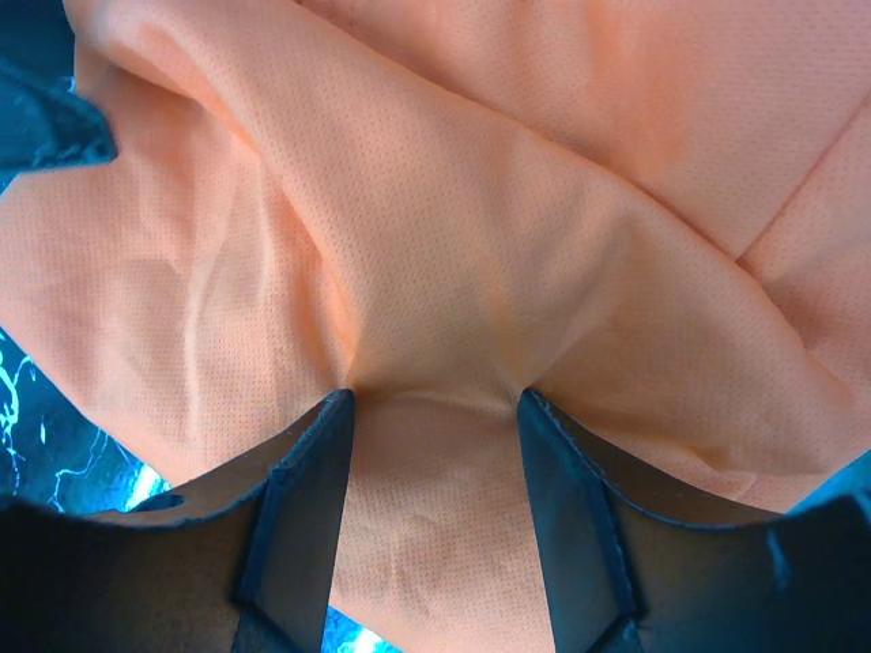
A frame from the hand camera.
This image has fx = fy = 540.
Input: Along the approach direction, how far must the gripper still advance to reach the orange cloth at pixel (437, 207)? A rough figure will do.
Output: The orange cloth at pixel (437, 207) is 19 millimetres ahead.
